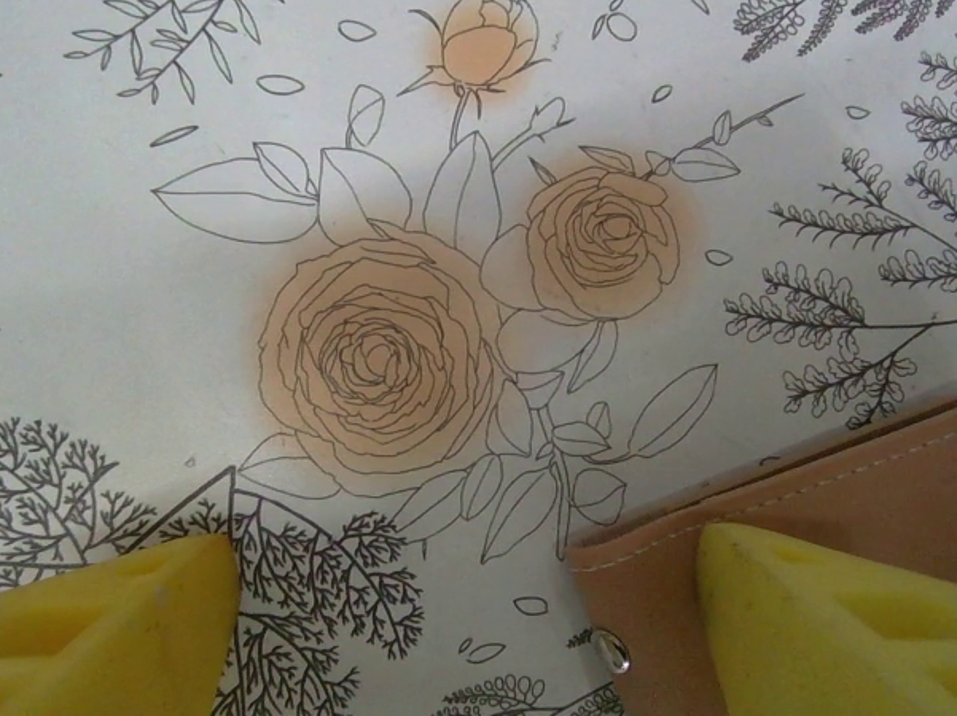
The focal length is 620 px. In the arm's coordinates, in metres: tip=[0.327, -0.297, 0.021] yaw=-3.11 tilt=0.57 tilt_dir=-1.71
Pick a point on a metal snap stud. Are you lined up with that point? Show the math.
Metal snap stud: pixel (615, 649)
Going straight down, the gripper lands at: (461, 553)
Error right in the image ≈ 0.024 m
Error up in the image ≈ -0.016 m
Image right, in the arm's axes = (cos(yaw), sin(yaw)) = (cos(-3.11), sin(-3.11)) = (-1.000, -0.032)
Image up, in the arm's axes = (-sin(yaw), cos(yaw)) = (0.032, -1.000)
Move = error right × image right + error up × image up = 0.024 × (-1.000, -0.032) + (-0.016) × (0.032, -1.000) = (-0.025, 0.015) m
Goal = tip + move = (0.327, -0.297) + (-0.025, 0.015) = (0.302, -0.282) m
Length of the move = √((-0.025)² + 0.015²) = 0.029 m
Lined up (within 0.02 m)? 0.029 ≥ 0.02, so no
